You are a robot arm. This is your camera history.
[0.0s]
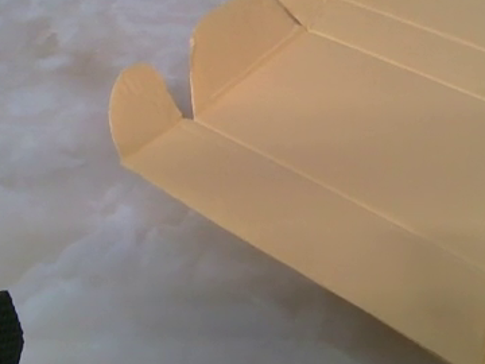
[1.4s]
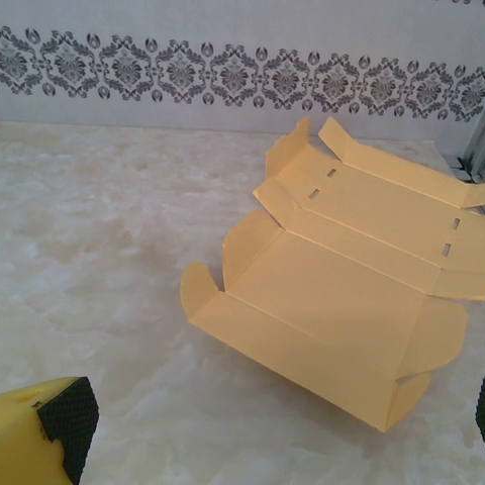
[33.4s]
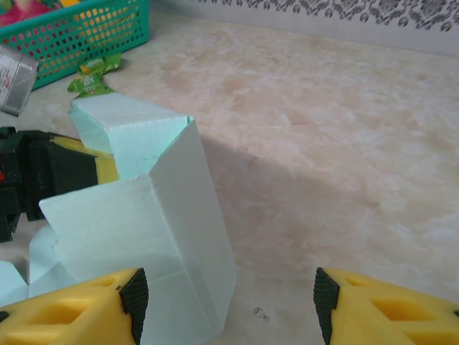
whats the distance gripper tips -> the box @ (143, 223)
roughly 3.8cm
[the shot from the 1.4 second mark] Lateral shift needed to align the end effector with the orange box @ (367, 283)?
right: 7.0cm
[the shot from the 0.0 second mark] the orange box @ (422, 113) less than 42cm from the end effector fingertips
yes
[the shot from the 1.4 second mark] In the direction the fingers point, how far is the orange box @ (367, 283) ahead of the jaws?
roughly 22.5cm
